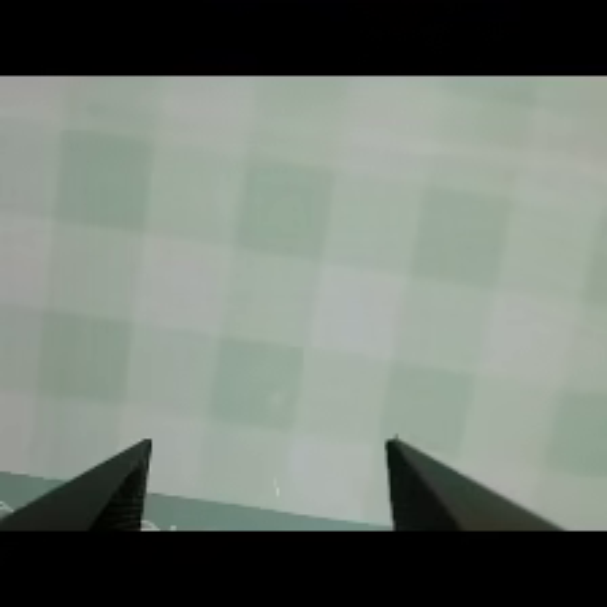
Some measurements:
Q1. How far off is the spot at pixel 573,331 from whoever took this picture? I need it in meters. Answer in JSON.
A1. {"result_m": 0.286}

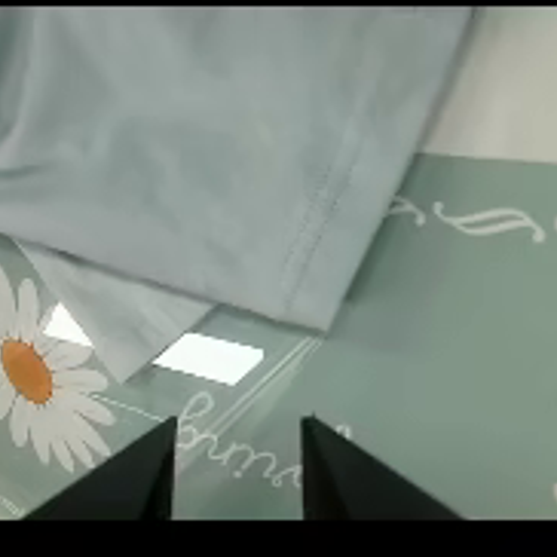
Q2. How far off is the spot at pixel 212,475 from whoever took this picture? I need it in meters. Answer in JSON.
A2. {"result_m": 0.321}

